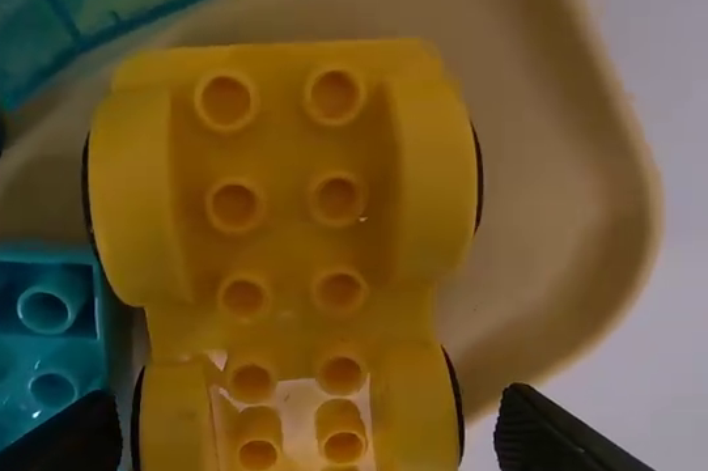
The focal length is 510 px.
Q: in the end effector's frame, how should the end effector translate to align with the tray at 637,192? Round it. Just 7 cm to the right and 4 cm up.
